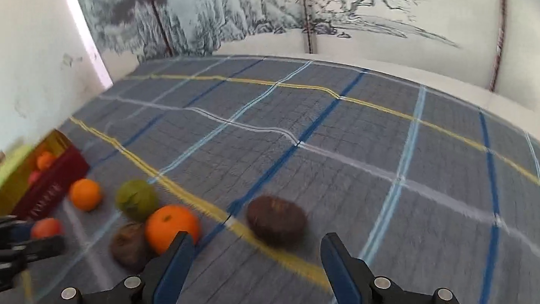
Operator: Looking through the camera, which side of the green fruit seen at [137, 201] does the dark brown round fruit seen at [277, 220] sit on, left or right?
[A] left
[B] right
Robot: B
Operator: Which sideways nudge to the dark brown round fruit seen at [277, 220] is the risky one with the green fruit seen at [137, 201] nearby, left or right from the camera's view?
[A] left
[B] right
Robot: A
